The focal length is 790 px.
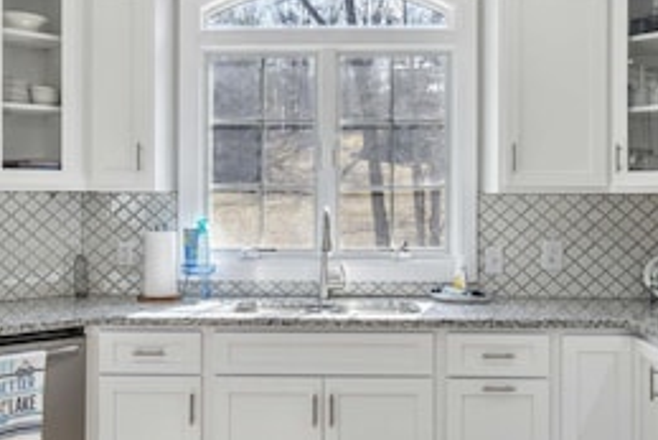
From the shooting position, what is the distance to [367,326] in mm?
2948

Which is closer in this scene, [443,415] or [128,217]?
[443,415]

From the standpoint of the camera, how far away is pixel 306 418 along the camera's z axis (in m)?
2.97

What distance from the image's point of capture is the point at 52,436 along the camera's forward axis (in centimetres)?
286

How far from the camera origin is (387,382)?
2962mm

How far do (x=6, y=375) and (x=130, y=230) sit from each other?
1054mm

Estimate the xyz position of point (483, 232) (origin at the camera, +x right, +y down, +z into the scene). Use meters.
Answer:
(0.70, 0.06, 3.58)

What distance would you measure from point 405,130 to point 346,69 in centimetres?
39

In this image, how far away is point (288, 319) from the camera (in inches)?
116

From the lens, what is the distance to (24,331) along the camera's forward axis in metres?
2.80

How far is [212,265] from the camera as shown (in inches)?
142

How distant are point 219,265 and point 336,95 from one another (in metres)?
0.96

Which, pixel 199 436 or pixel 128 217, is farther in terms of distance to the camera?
pixel 128 217

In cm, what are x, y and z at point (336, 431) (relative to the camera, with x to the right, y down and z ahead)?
(3, 80, 296)

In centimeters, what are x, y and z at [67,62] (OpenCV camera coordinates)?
(-109, -65, 327)

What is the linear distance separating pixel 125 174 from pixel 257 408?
3.72ft

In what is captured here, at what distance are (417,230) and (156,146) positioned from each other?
4.08 ft

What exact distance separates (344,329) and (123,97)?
4.45 ft

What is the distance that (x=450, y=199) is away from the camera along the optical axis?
12.0 ft

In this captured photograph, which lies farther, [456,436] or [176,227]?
[176,227]

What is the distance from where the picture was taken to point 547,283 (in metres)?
3.56
